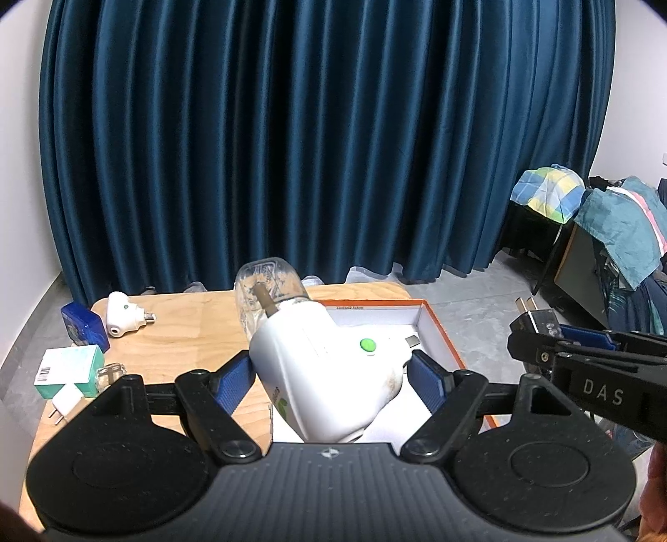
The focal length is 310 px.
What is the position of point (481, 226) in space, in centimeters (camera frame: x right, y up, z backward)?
(63.7, 24.2, -124.4)

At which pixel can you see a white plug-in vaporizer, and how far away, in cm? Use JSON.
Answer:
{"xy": [329, 367], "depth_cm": 11.7}

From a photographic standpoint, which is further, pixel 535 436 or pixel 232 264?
pixel 232 264

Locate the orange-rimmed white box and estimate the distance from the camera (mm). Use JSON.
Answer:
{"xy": [432, 337], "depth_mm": 433}

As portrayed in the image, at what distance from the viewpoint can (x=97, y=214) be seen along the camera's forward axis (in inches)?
31.00

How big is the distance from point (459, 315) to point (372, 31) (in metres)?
1.081

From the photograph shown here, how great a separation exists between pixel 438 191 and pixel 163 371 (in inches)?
42.25

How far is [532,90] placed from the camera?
3.301 ft

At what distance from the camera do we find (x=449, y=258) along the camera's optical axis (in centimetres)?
133.7

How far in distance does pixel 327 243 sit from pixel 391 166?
1.212 feet

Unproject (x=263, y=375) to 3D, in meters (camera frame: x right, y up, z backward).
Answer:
(-0.030, -0.040, -0.126)

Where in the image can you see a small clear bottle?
[111,373]

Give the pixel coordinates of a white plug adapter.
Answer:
(65,400)

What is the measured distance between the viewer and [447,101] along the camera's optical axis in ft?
3.053

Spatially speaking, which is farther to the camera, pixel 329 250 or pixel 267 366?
pixel 329 250

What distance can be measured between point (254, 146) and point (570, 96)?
1703 mm

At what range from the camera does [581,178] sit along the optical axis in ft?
3.941

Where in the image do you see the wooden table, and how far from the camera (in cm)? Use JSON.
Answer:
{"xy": [184, 329], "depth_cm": 41.1}

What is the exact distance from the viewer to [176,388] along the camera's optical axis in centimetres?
8.6

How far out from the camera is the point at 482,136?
105.7cm

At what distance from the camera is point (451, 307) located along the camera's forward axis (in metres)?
1.158

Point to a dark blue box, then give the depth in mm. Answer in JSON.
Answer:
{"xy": [86, 329], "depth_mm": 306}

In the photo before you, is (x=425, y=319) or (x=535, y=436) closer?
(x=535, y=436)
